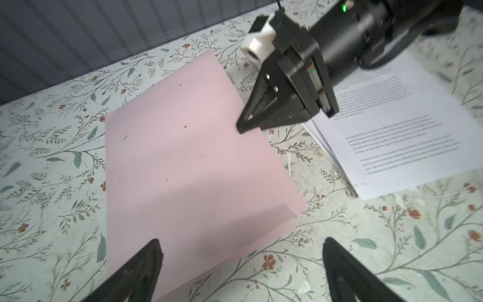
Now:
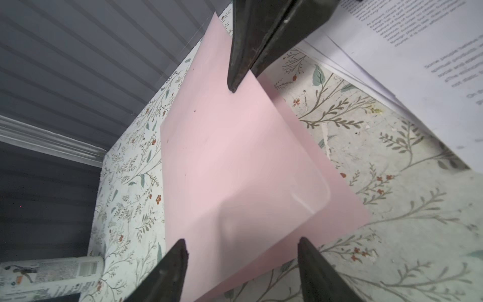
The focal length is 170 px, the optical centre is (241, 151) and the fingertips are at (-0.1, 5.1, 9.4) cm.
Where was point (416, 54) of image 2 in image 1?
[342, 129]
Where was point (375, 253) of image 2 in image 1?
[311, 241]
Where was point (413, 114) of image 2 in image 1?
[339, 163]
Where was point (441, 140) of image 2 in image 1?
[349, 180]
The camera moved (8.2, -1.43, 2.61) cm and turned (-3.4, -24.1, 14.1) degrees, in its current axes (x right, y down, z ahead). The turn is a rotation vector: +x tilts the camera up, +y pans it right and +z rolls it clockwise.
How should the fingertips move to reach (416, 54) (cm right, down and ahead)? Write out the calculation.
Match in image 1: (342, 129)
Lens distortion: small
Corrected for the turn = (342, 129) rotated by (3.4, 24.1, -14.1) degrees = (468, 58)
Parallax in x = 468 - 416 = 52 px
Pixels from centre = 468 - 241 = 227 px
Depth = (focal length · move right - pixels from centre · move ahead) / parallax = (170 · 8.2 - 227 · 2.61) / 52 = (1394 - 592.47) / 52 = 801.53 / 52 = 15.4 cm
Right of the camera ≈ 16.0 cm
Down from the camera ≈ -8.3 cm
From the fingertips = (right, down, depth) - fingertips = (16.0, -8.3, 15.4) - (-0.1, 5.1, 9.4) = (16.1, -13.4, 6.0) cm
Between the fingers? no
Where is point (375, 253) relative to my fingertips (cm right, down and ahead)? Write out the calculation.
Match in image 1: (311, 241)
Lens distortion: small
Corrected for the turn = (311, 241) rotated by (3.4, 24.1, -14.1) degrees = (444, 222)
Parallax in x = 444 - 375 = 69 px
Pixels from centre = 444 - 241 = 203 px
Depth = (focal length · move right - pixels from centre · move ahead) / parallax = (170 · 8.2 - 203 · 2.61) / 69 = (1394 - 529.83) / 69 = 864.17 / 69 = 12.5 cm
Right of the camera ≈ 9.9 cm
Down from the camera ≈ 7.1 cm
From the fingertips = (right, down, depth) - fingertips = (9.9, 7.1, 12.5) - (-0.1, 5.1, 9.4) = (10.0, 2.0, 3.1) cm
Between the fingers? no
